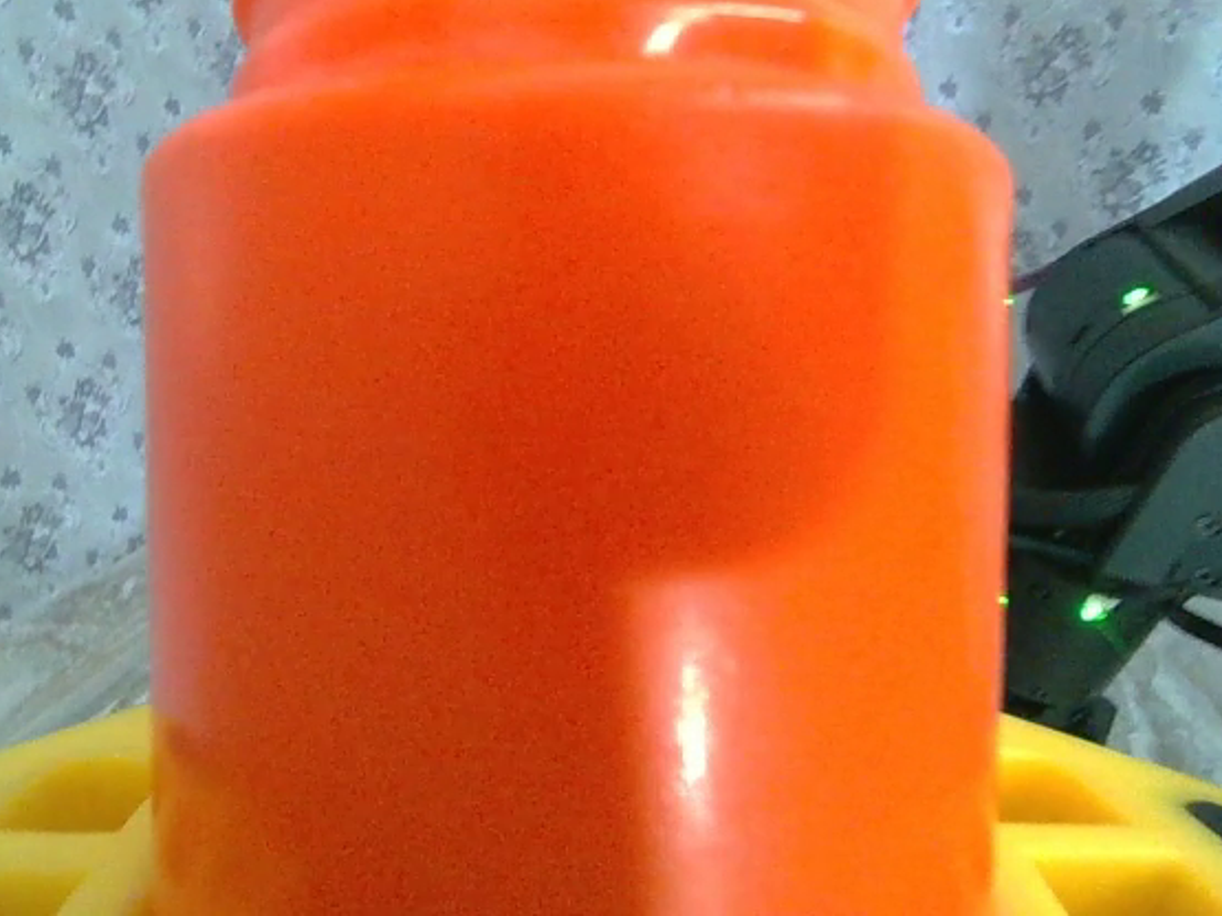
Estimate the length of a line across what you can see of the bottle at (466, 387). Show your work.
Actual size ~ 5.5 cm
Edges: (148, 387), (1007, 387)
Apparent size = 1007 - 148 = 859 px
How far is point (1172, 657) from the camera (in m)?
0.489
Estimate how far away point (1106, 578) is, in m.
0.215
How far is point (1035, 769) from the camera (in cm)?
6.5
